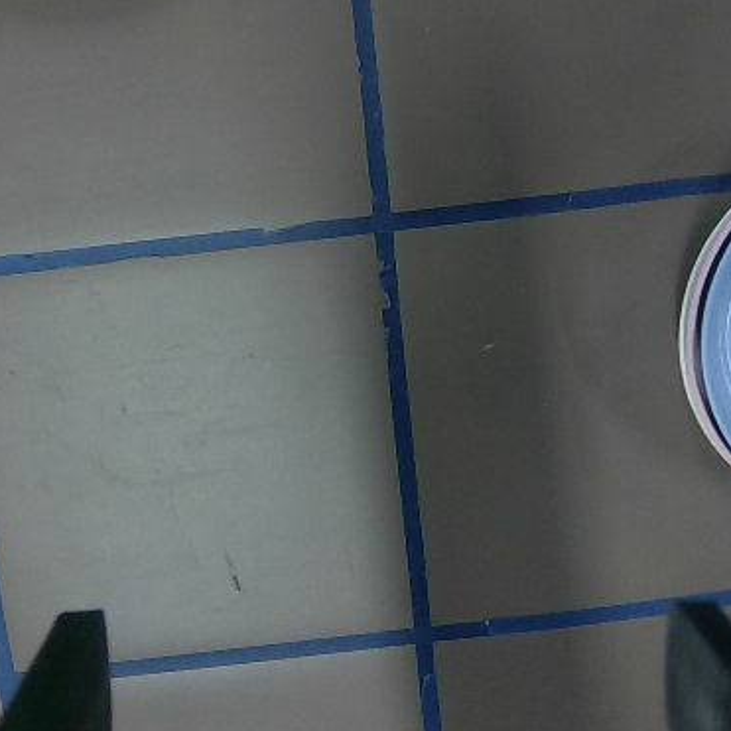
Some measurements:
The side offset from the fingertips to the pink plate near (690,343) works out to 0.184m to the right.
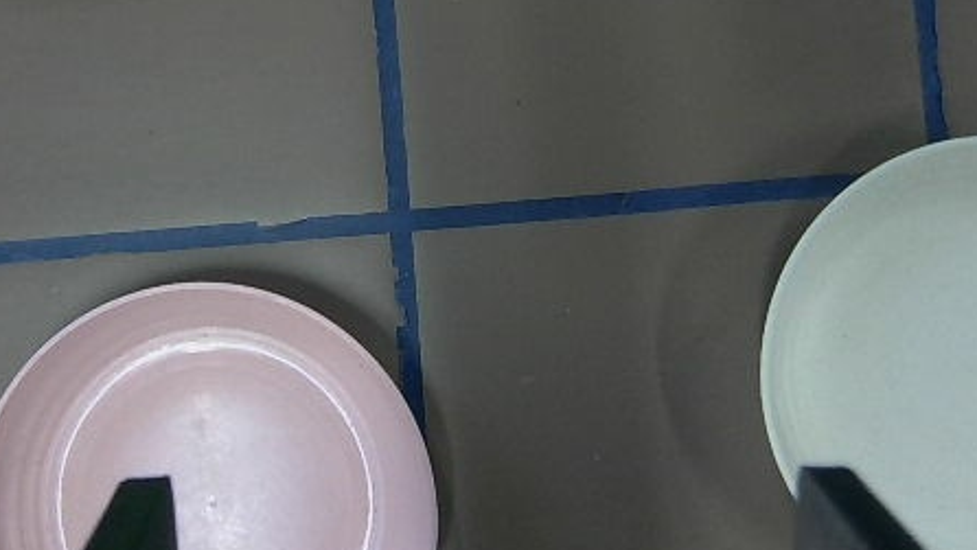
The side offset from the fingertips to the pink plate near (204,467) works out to 0.103m to the left.
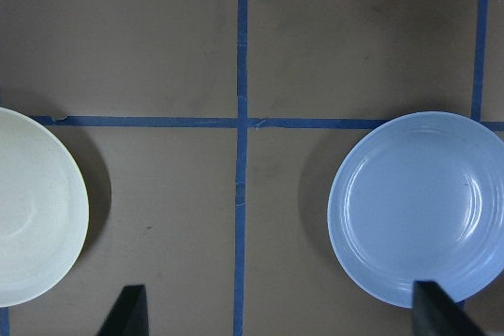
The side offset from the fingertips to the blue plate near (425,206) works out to 0.176m to the right.
